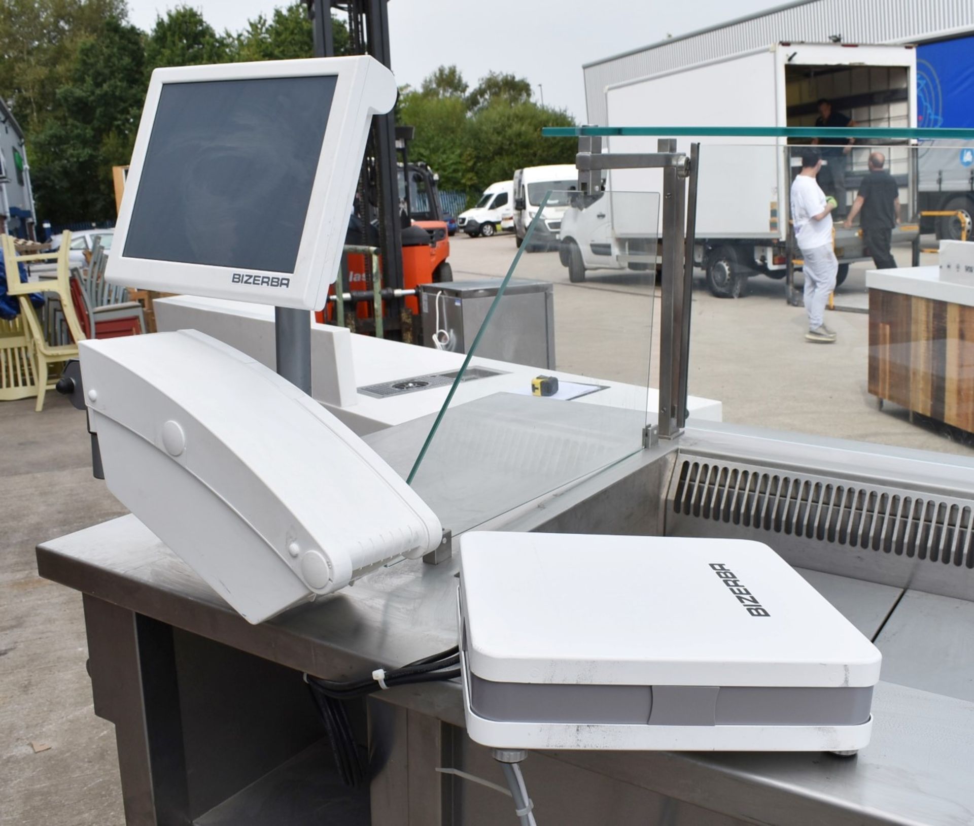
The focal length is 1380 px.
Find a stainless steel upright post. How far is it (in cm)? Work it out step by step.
Position in the image: (671, 299)
Endpoints: (668, 437), (671, 138)
Size in pixels = sqrt((671 - 668)^2 + (437 - 138)^2) = 299 px
Physical size: about 42.4 cm
Depth = focal length * physical size / size in pixels = 1380 * 42.4 / 299 = 195.7 cm
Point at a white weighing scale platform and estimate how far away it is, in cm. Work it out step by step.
Position in the image: (655, 649)
Endpoints: (462, 622), (876, 675)
Size in pixels = sqrt((876 - 462)^2 + (675 - 622)^2) = 417 px
Physical size: about 37.3 cm
Depth = focal length * physical size / size in pixels = 1380 * 37.3 / 417 = 123.4 cm
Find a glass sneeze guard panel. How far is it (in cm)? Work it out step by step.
Position in the image: (547, 359)
Endpoints: (456, 532), (628, 193)
Size in pixels = sqrt((628 - 456)^2 + (532 - 193)^2) = 380 px
Physical size: about 49.9 cm
Depth = focal length * physical size / size in pixels = 1380 * 49.9 / 380 = 181.2 cm
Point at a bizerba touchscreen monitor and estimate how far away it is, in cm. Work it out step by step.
Position in the image: (246, 177)
Endpoints: (134, 286), (373, 59)
Size in pixels = sqrt((373 - 134)^2 + (286 - 59)^2) = 330 px
Physical size: about 35.4 cm
Depth = focal length * physical size / size in pixels = 1380 * 35.4 / 330 = 148.0 cm
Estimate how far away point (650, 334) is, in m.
1.976
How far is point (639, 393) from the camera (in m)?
1.978
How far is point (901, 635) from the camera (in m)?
1.740
